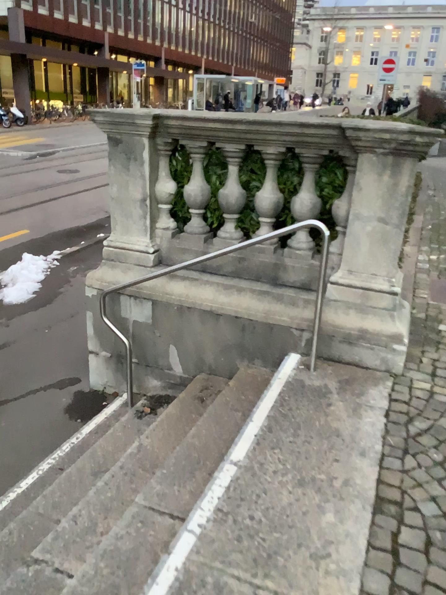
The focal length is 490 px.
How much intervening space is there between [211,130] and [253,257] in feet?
2.93

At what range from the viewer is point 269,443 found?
2318 mm

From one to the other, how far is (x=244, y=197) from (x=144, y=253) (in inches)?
32.9

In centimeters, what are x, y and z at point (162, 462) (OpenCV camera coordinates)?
(-30, 87, 249)

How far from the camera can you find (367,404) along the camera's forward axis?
2643mm

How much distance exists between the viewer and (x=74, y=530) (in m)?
2.19

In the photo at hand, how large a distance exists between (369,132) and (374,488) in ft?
6.26

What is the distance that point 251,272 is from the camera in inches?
134

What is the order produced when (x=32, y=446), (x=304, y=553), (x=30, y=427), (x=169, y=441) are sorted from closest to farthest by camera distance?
(x=304, y=553) → (x=169, y=441) → (x=32, y=446) → (x=30, y=427)

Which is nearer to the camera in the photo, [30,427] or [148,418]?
[148,418]

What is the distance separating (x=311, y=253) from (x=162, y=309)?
44.3 inches

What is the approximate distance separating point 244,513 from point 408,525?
0.63 m

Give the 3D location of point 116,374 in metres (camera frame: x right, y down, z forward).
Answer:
(-0.83, 0.65, 3.86)

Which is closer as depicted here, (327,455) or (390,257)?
(327,455)

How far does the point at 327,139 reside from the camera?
294 centimetres

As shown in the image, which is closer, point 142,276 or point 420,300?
point 142,276

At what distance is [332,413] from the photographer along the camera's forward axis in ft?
8.37

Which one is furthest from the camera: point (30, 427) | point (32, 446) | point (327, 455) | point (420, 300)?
point (420, 300)

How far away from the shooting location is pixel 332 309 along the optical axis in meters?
3.12

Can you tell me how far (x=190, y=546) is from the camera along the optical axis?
5.75 ft

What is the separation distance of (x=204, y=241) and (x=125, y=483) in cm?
174

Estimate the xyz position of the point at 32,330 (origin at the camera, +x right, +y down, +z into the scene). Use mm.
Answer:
(-1859, 383, 4812)

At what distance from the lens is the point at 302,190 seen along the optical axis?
10.5ft
